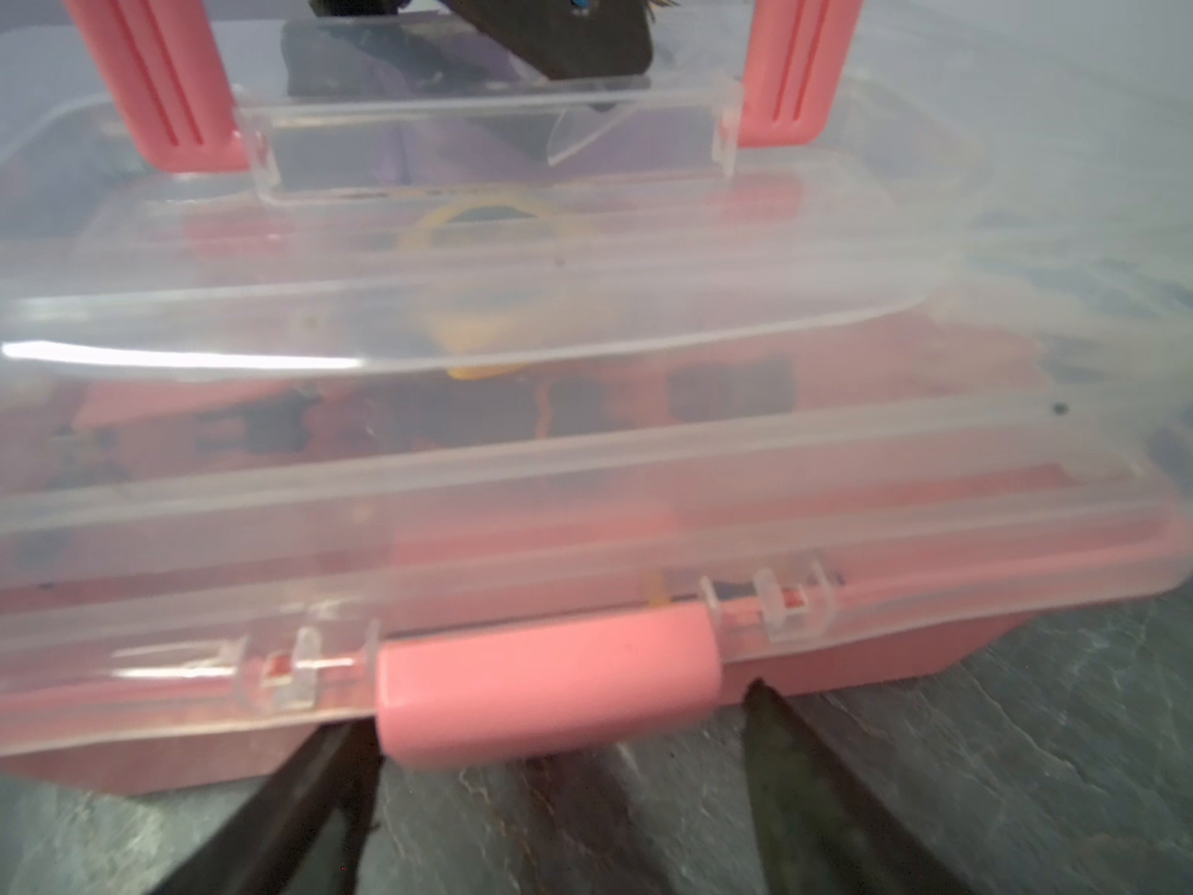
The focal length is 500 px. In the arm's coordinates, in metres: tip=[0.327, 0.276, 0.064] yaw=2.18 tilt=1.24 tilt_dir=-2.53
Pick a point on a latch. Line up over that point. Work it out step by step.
Latch: at (535, 667)
Spot straight below the gripper: (558, 723)
Offset right in the image: about -0.003 m
Offset up in the image: about -0.003 m
Image right, in the arm's axes = (cos(yaw), sin(yaw)) = (cos(2.18), sin(2.18)) = (-0.572, 0.820)
Image up, in the arm's axes = (-sin(yaw), cos(yaw)) = (-0.820, -0.572)
Move = offset right * image right + offset up * image up = -0.003 * (-0.572, 0.820) + (-0.003) * (-0.820, -0.572) = (0.004, -0.001) m
Goal = tip + move = (0.327, 0.276) + (0.004, -0.001) = (0.331, 0.275) m
Length of the move = sqrt(0.004^2 + (-0.001)^2) = 0.004 m
Already lined up (within 0.02 m)? 0.004 < 0.02, so yes
